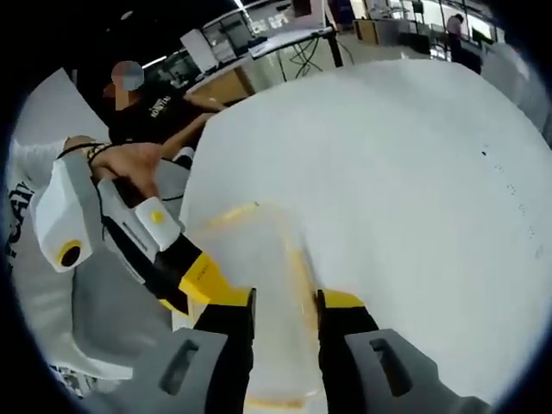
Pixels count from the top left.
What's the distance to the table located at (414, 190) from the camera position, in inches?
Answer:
roughly 7.3 in
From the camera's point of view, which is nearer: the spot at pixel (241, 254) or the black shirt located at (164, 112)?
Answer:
the spot at pixel (241, 254)
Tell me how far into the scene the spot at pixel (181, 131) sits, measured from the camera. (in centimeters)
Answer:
roughly 73.4 cm
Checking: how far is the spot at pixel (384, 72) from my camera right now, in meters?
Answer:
roughly 0.359 m
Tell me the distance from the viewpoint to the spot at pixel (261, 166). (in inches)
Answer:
roughly 11.8 in
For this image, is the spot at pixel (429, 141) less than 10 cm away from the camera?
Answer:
no
